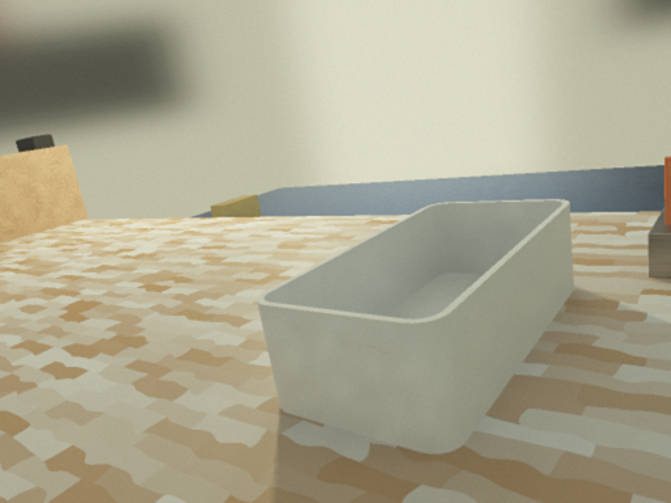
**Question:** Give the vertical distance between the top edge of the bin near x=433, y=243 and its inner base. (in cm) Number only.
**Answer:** 7.4

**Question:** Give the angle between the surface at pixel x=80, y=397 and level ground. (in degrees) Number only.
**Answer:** 0

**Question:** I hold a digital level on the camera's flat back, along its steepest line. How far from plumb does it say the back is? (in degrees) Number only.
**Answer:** 15

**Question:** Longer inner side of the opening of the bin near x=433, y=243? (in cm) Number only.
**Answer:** 26.0

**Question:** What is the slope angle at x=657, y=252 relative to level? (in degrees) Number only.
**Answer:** 90

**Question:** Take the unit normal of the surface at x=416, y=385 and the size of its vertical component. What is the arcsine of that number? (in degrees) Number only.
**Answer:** 0

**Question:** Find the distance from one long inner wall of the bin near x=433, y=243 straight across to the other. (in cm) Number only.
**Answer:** 12.7

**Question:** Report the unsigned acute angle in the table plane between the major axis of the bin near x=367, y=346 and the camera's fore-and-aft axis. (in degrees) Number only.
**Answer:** 39

